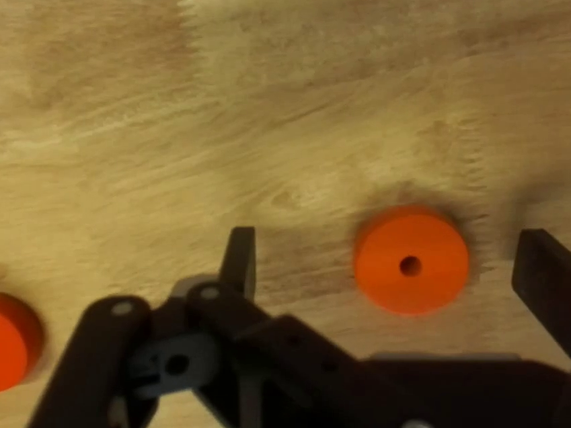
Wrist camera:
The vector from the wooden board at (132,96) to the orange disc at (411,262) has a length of four inches.
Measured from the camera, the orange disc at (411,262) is seven inches away.
